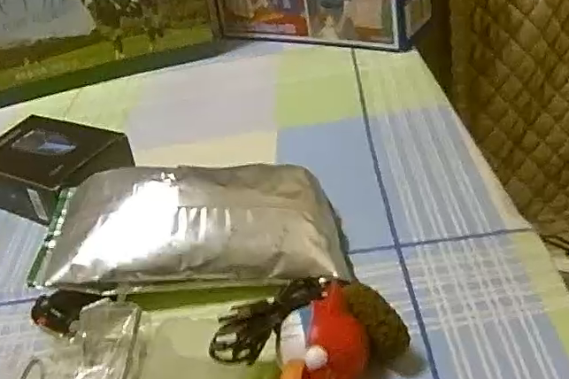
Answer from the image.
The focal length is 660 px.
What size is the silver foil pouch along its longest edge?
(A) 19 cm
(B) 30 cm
A
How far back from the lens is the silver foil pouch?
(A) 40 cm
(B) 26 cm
A
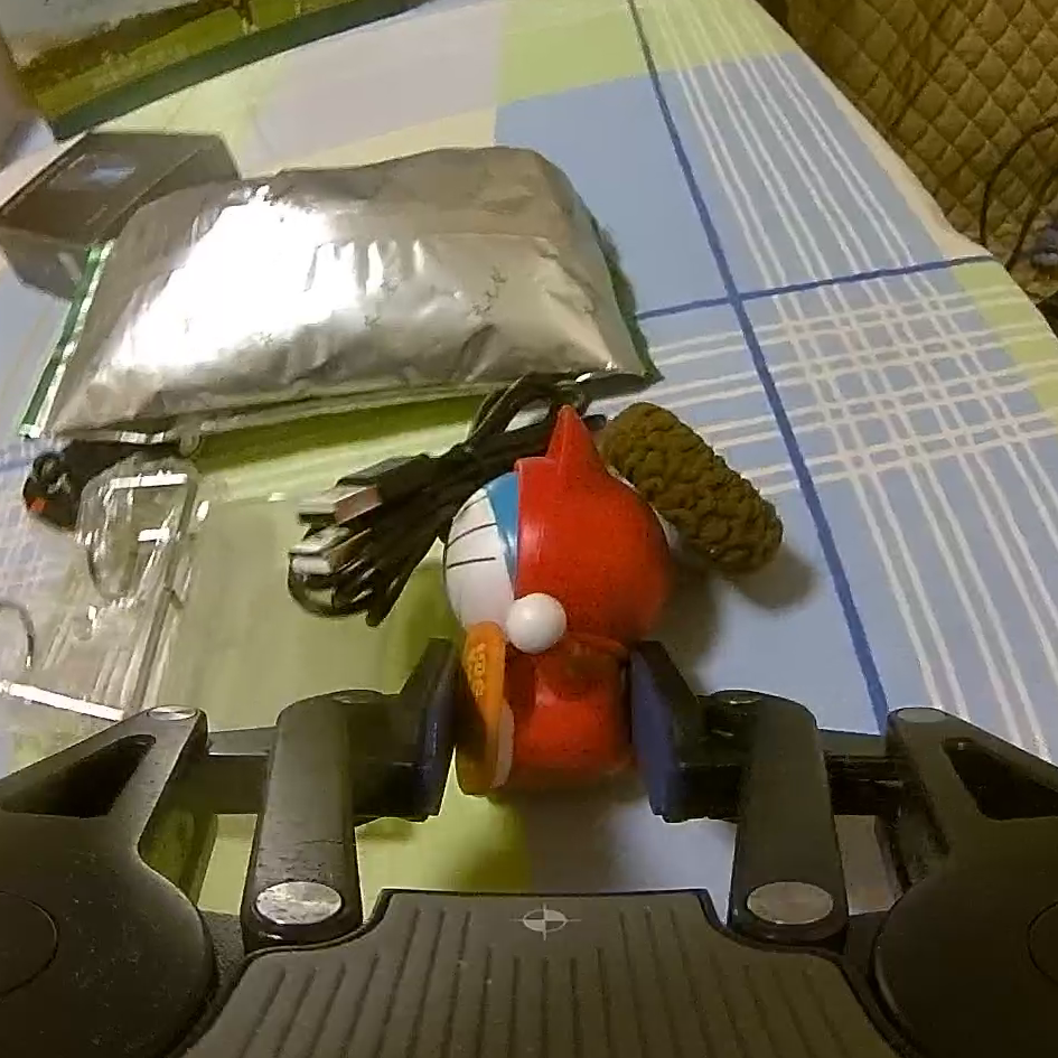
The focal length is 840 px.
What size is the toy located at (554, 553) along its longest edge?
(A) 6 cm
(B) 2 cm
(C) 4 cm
A
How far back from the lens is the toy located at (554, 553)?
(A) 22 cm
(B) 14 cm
B
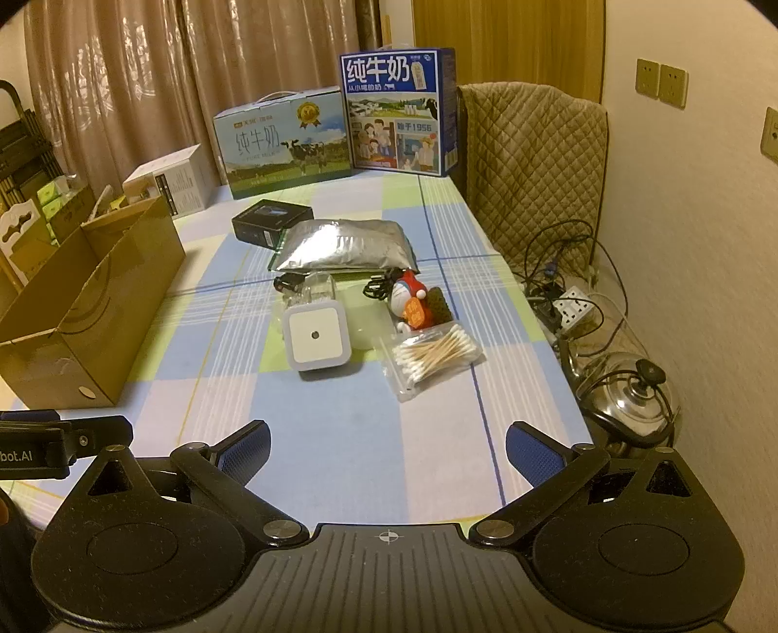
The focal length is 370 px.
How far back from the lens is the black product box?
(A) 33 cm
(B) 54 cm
B
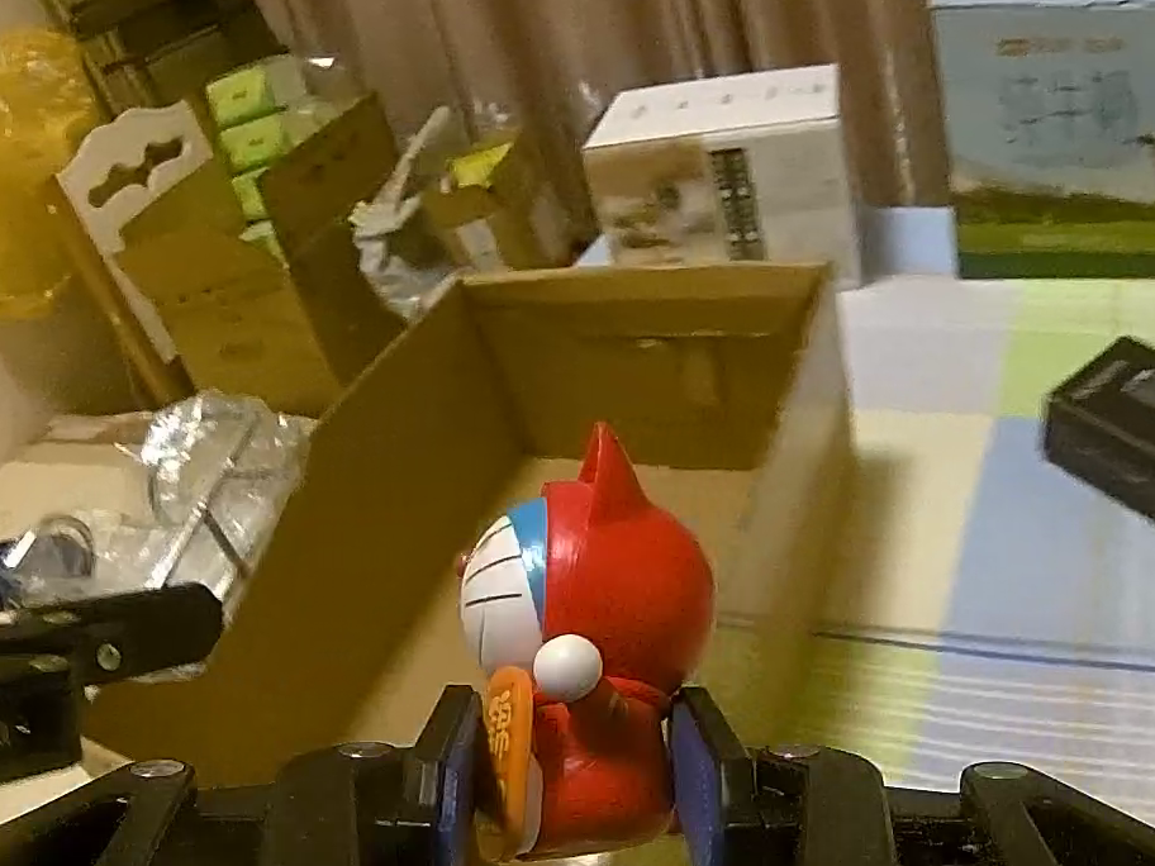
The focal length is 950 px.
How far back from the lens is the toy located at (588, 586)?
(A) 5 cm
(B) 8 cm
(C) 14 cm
C
